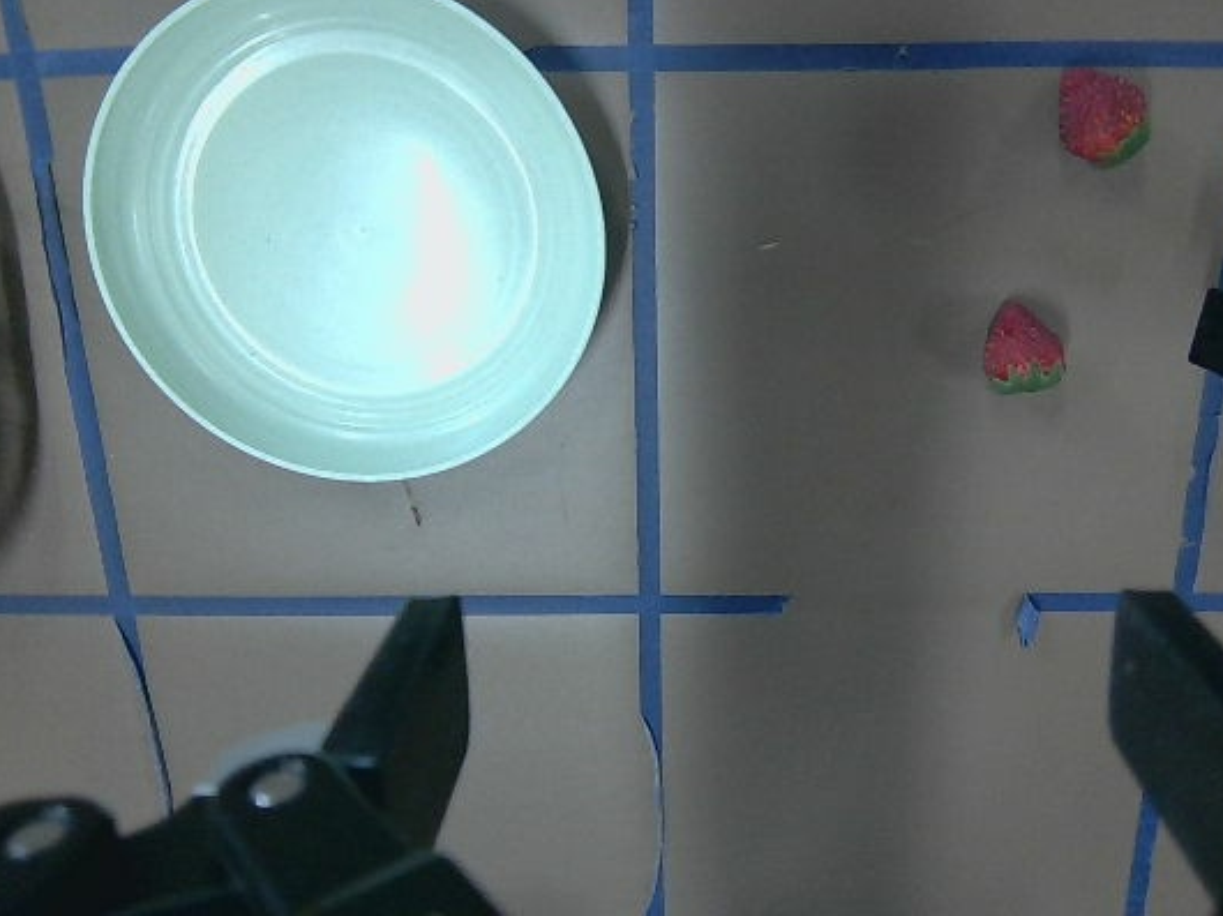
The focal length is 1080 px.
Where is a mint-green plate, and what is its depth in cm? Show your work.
Position in the image: (344, 211)
Edge pixels: (152, 32), (534, 414)
Apparent size = sqrt((534 - 152)^2 + (414 - 32)^2) = 540 px
Actual size: about 19.6 cm
Distance from the camera = focal length * actual size / apparent size = 1080 * 19.6 / 540 = 39.2 cm
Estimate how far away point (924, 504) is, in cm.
46.6
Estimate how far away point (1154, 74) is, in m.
0.41
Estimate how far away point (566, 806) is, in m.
0.52
